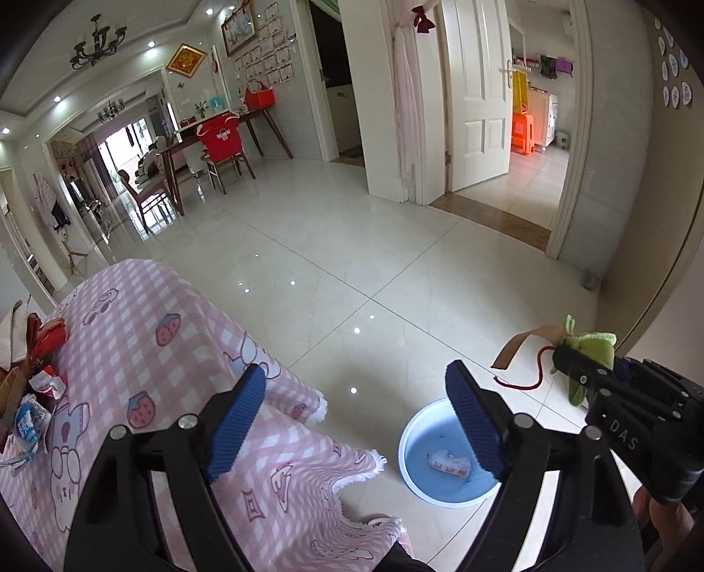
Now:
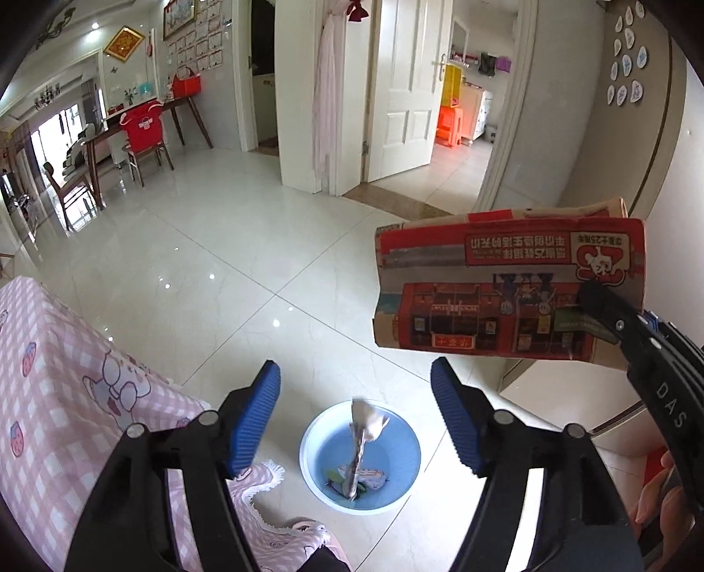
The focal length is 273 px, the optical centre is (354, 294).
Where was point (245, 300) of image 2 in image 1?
[339, 303]
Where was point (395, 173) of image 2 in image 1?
[477, 182]
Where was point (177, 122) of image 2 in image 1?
[253, 133]
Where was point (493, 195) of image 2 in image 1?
[572, 203]
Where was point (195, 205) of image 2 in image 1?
[281, 212]
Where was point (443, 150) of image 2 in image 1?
[519, 158]
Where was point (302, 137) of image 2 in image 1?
[386, 147]
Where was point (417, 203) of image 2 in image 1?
[499, 212]
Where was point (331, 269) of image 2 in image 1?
[424, 275]
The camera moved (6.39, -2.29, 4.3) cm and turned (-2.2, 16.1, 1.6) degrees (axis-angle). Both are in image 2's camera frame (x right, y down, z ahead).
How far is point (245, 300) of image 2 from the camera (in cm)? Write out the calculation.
Match in image 1: (339, 303)
Lens distortion: too large to triangulate
Estimated depth ≈ 101.1 cm
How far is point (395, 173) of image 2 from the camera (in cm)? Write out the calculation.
Match in image 1: (477, 182)
Lens distortion: too large to triangulate
Estimated depth ≈ 187.5 cm
